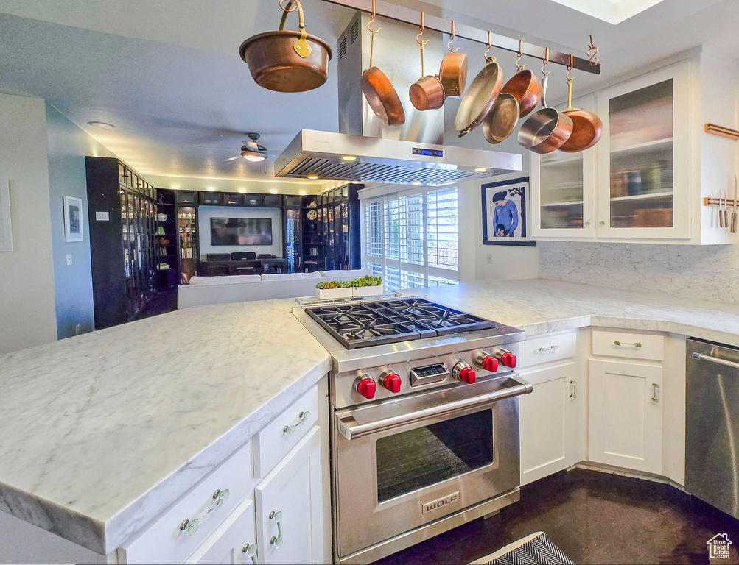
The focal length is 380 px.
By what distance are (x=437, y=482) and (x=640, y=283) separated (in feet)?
6.35

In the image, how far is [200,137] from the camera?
453 cm

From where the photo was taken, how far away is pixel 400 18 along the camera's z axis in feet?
4.84

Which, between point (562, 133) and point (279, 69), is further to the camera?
point (562, 133)

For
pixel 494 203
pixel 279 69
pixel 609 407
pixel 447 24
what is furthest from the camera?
pixel 494 203

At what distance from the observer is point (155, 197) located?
734 cm

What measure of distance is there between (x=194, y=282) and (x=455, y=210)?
2723mm

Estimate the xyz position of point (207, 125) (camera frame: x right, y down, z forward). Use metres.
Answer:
(-1.68, -1.63, 3.99)

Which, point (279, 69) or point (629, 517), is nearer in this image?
point (279, 69)

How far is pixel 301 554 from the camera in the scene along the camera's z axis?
1.16 m

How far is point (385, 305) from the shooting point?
6.69 feet

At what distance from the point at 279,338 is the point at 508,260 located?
8.24ft

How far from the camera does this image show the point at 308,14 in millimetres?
1729

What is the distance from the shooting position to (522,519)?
1.66m

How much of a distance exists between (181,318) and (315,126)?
2865 millimetres

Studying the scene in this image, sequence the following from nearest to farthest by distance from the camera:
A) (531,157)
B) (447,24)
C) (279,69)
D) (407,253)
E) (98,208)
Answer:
(279,69), (447,24), (531,157), (98,208), (407,253)

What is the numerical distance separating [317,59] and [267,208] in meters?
7.84

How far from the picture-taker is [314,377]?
1.18 metres

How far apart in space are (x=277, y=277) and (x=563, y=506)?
2.99 m

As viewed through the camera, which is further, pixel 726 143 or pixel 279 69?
pixel 726 143

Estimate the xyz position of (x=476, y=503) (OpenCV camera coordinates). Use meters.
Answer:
(0.45, 0.92, 1.60)

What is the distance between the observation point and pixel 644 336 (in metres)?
1.76

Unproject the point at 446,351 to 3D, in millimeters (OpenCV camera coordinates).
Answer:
(291, 259, 1443)
